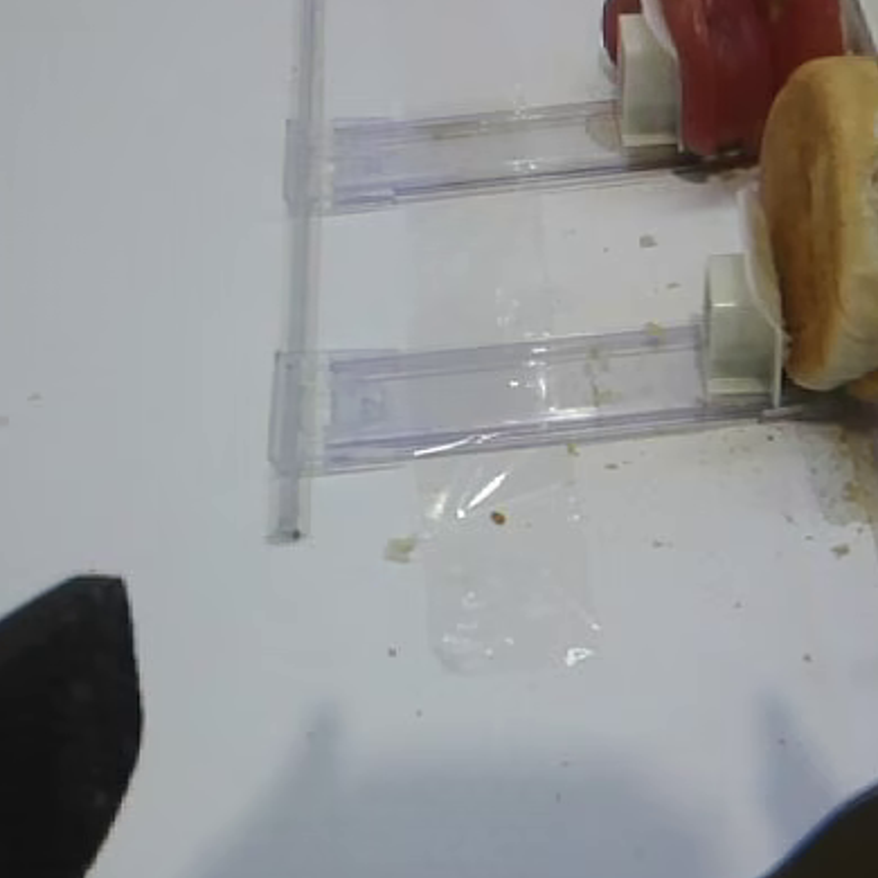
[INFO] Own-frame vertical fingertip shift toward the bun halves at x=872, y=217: up
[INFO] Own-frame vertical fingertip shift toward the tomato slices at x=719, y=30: up
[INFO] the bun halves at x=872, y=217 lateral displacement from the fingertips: right 2.9 inches
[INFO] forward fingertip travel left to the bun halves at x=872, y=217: 5.8 inches
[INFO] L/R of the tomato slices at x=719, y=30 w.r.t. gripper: right
